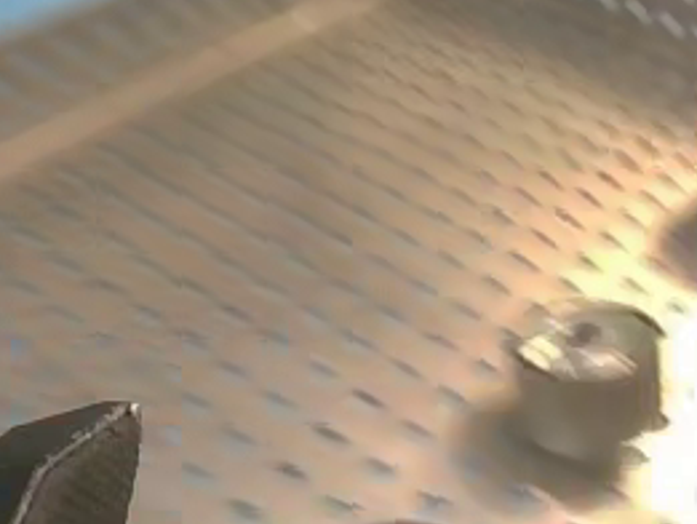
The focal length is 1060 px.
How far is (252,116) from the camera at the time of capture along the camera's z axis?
33.3cm

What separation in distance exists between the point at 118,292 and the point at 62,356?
2.5cm

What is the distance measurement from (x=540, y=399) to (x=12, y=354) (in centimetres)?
12.1

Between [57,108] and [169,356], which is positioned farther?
[57,108]

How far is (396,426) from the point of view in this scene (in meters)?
0.24

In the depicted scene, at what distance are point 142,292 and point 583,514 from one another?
0.12 metres

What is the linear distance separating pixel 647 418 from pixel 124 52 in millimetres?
197

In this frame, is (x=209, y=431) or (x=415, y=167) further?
(x=415, y=167)

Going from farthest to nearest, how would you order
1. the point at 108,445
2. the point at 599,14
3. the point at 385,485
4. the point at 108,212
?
the point at 599,14, the point at 108,212, the point at 385,485, the point at 108,445

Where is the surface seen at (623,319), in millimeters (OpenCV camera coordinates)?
(61, 13, 234)

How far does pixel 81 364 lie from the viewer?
244 mm

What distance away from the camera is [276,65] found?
0.36m

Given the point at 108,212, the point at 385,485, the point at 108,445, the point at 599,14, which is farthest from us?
the point at 599,14

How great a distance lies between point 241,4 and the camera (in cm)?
37.6

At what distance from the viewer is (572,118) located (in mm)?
352

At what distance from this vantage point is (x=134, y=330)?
0.25m

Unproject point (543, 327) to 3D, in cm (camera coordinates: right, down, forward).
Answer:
(4.3, 1.5, 23.4)

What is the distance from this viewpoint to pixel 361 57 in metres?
0.37

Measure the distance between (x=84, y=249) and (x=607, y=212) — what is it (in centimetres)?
15.0

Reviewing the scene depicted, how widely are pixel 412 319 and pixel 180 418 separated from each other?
0.217 ft

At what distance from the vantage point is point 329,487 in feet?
0.73

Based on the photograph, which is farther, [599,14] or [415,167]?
[599,14]

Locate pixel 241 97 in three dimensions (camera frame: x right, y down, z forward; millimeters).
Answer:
(-34, -52, 341)
